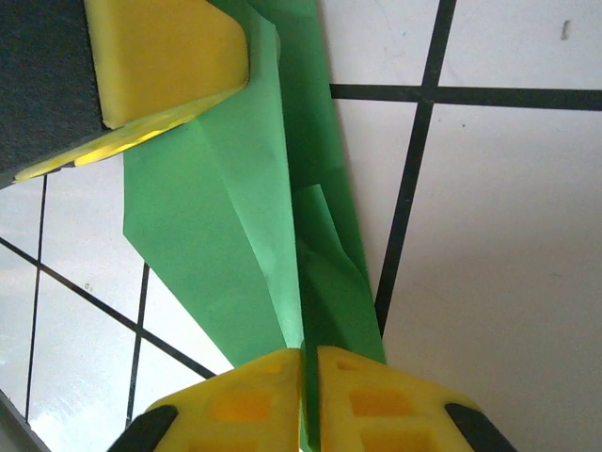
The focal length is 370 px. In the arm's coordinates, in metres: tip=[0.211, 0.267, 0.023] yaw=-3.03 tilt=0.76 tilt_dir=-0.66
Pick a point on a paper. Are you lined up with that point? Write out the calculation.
Paper: at (207, 235)
Where the gripper would land if lowered straight down: (335, 353)
Error right in the image ~ -0.047 m
Error up in the image ~ 0.034 m
Image right, in the arm's axes = (cos(yaw), sin(yaw)) = (cos(-3.03), sin(-3.03)) = (-0.994, -0.111)
Image up, in the arm's axes = (-sin(yaw), cos(yaw)) = (0.111, -0.994)
Move = error right * image right + error up * image up = -0.047 * (-0.994, -0.111) + 0.034 * (0.111, -0.994) = (0.050, -0.029) m
Goal = tip + move = (0.211, 0.267) + (0.050, -0.029) = (0.261, 0.238) m
Length of the move = sqrt(0.050**2 + (-0.029)**2) = 0.058 m
Lined up (within 0.02 m)? 0.058 >= 0.02, so no
